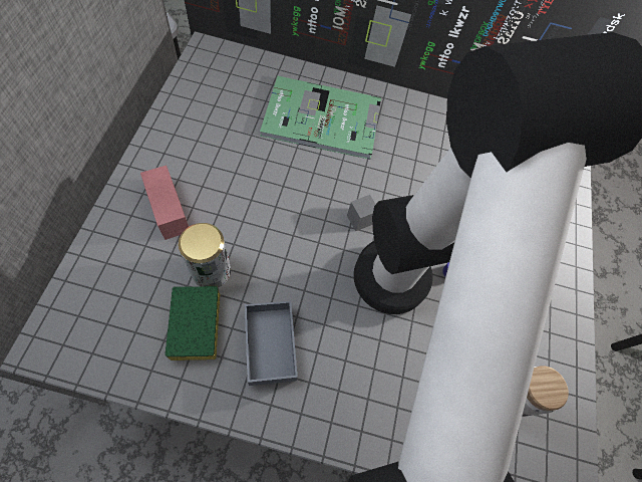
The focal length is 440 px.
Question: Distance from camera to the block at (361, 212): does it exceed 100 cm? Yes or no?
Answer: no

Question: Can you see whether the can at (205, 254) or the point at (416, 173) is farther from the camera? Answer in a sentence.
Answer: The point at (416, 173) is farther.

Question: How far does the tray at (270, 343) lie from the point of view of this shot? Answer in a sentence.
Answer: That's 70.8 cm.

